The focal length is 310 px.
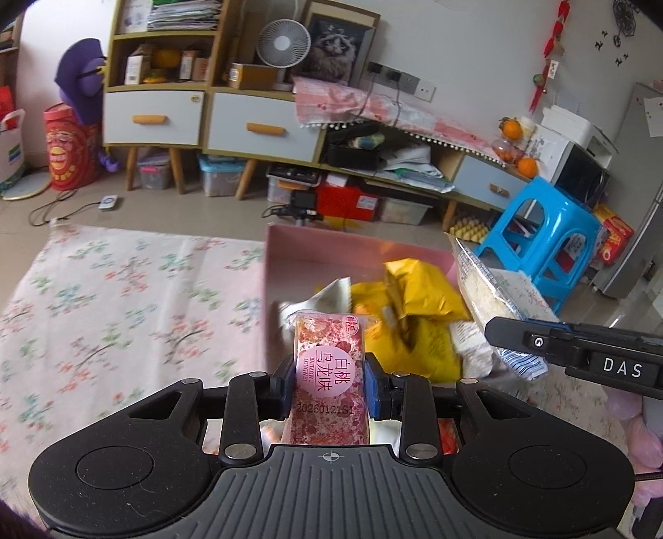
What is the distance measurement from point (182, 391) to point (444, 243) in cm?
126.2

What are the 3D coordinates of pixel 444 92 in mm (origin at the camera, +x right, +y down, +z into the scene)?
(479, -836, 1081)

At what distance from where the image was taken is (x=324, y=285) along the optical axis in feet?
1.085

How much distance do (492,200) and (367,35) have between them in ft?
2.771

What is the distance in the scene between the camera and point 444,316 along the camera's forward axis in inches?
11.15

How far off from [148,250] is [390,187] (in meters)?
0.929

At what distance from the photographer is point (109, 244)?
0.291 meters

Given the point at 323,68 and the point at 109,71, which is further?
the point at 323,68

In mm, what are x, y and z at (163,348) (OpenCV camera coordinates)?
(-140, 51, 227)

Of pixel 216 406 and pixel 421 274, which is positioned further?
pixel 421 274

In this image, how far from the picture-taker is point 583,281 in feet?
4.814

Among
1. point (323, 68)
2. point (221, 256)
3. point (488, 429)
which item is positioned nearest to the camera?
point (488, 429)

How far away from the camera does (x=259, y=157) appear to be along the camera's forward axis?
933 millimetres

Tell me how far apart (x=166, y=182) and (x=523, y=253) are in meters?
1.535

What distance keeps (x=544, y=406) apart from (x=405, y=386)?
30.7 cm

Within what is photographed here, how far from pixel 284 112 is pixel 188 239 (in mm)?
701

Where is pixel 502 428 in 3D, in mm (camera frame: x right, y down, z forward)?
(42, 35, 62)

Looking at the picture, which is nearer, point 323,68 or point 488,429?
point 488,429

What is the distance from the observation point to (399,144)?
1.069 m

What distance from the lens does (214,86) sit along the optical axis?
753mm

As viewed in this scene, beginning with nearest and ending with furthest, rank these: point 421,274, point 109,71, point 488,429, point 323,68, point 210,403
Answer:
point 488,429
point 210,403
point 421,274
point 109,71
point 323,68

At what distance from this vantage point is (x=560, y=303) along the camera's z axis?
1031mm

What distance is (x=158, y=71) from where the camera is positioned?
0.733 meters
